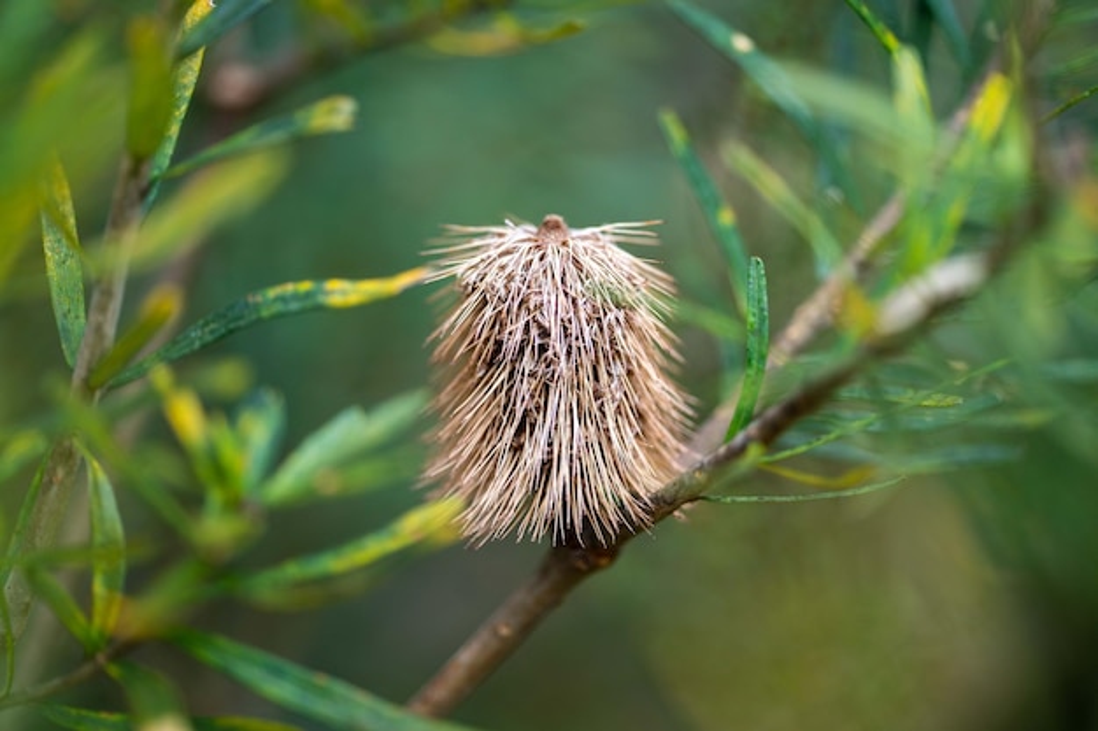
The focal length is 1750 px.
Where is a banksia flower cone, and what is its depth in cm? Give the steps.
Location: (555, 384)
Edge pixels: (548, 216), (558, 539)
Span in pixels = sqrt((558 - 548)^2 + (539 - 216)^2) = 323 px
True span: about 7.5 cm
Distance = focal length * true span / span in pixels = 1750 * 7.5 / 323 = 40.6 cm
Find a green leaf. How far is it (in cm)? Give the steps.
Location: (272, 309)
Edge pixels: (111, 379), (420, 267)
Span in pixels = sqrt((420 - 111)^2 + (379 - 267)^2) = 329 px
True span: about 6.9 cm
Distance = focal length * true span / span in pixels = 1750 * 6.9 / 329 = 36.7 cm
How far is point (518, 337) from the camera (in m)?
0.401
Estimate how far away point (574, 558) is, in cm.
39.9
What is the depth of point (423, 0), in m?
0.532
